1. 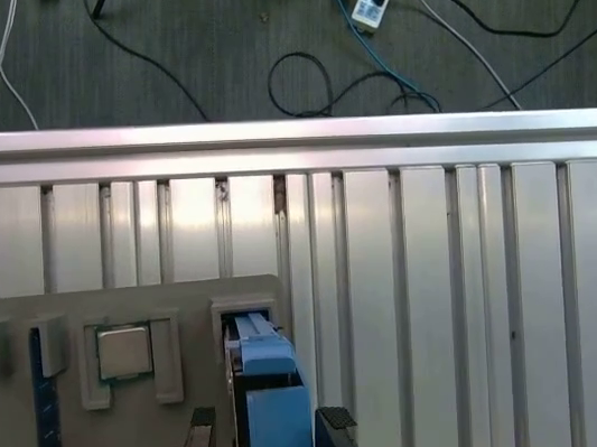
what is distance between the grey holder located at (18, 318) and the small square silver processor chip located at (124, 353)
3.0 inches
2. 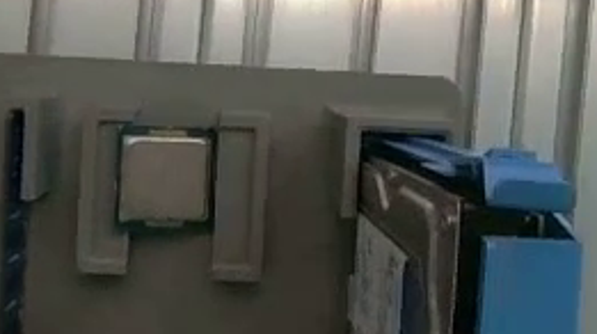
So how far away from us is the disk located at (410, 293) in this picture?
8.4 inches
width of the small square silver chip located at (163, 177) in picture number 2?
1.2 inches
